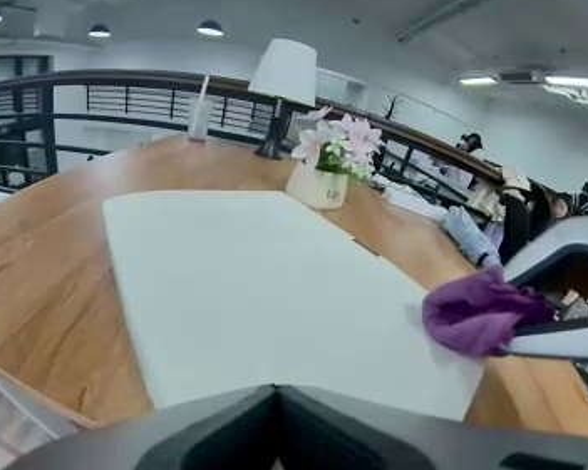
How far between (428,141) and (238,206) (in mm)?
1047

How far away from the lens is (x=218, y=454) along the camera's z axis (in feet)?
0.194

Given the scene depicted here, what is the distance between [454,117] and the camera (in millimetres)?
5156

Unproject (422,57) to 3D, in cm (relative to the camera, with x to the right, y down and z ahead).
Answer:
(274.3, -377.1, 456.4)

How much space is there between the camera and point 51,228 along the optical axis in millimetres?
244

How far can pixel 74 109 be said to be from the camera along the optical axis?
13.449ft

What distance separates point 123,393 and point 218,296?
0.096m

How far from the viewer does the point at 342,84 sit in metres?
5.237

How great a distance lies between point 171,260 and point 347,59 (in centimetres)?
606.6

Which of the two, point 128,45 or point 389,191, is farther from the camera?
point 128,45

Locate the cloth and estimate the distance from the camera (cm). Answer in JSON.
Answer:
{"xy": [483, 311], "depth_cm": 14.8}

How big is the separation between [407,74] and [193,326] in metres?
6.432

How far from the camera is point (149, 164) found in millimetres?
515

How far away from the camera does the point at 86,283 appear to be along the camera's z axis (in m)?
0.195

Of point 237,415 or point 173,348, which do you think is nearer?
point 237,415

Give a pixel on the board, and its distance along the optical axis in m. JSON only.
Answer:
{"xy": [240, 290], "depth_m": 0.161}

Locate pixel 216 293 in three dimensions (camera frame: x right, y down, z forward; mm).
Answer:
(-49, 37, 153)

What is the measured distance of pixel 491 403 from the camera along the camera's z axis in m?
0.198

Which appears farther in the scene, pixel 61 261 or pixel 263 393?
pixel 61 261
